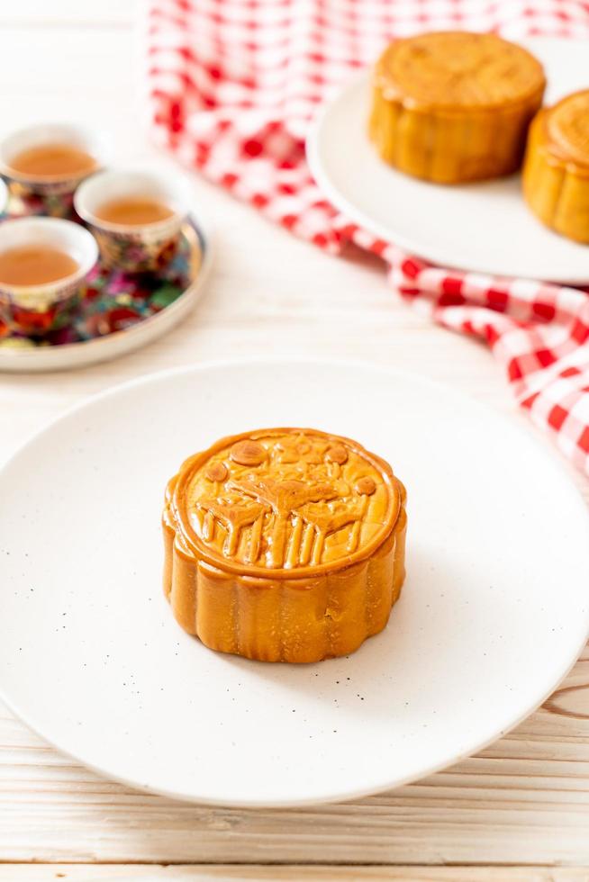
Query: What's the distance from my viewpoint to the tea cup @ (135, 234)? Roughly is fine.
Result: 0.73 meters
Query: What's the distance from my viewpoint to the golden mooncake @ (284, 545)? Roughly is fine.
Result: 0.57 meters
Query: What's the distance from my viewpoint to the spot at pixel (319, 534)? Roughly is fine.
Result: 0.57 meters
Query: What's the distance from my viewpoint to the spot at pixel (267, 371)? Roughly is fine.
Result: 0.67 meters
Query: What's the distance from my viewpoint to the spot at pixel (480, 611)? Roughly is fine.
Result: 0.59 meters
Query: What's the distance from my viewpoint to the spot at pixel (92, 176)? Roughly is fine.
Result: 0.76 meters
